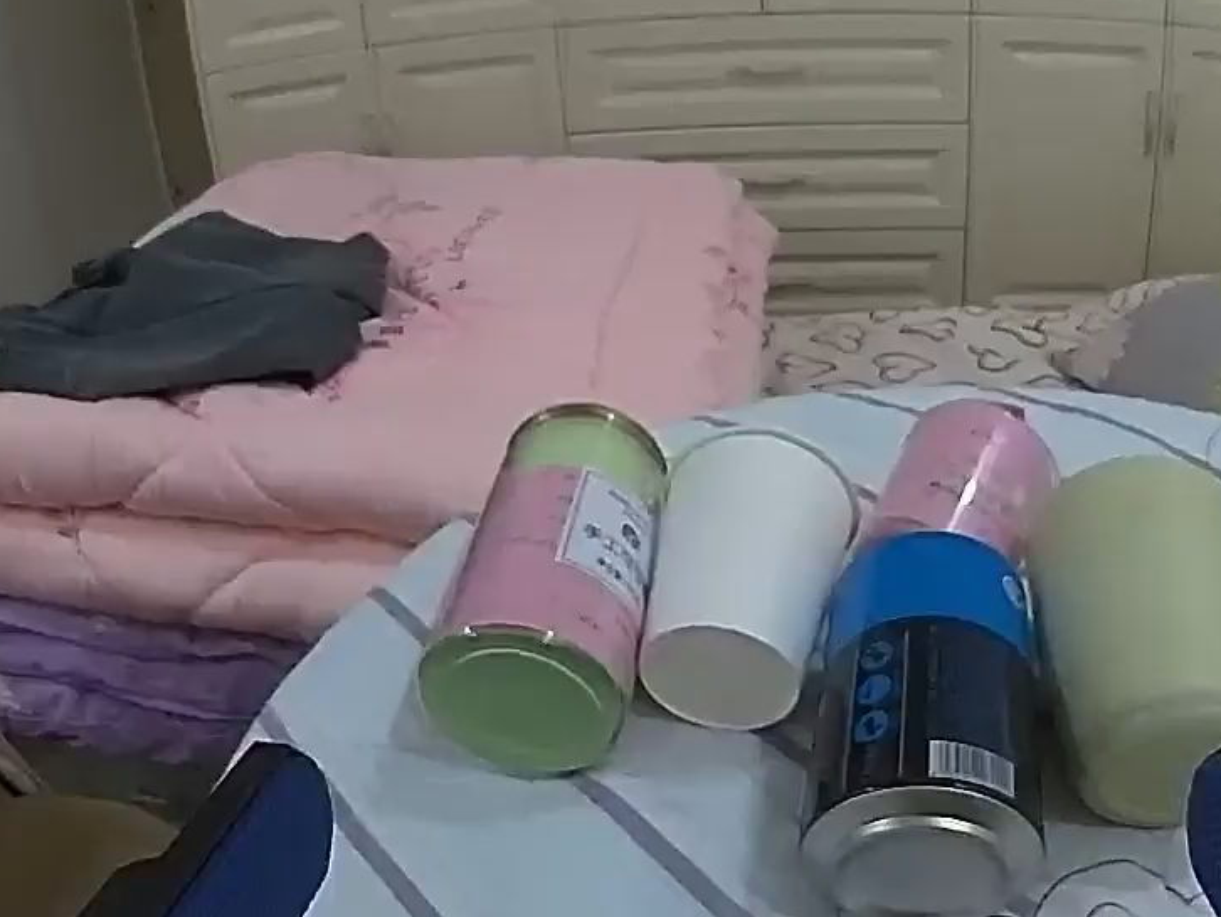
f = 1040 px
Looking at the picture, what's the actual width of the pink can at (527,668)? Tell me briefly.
Roughly 2.4 in.
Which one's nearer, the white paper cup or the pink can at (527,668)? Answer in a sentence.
The pink can is the nearer one.
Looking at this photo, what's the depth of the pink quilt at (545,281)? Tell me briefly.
About 45.3 in.
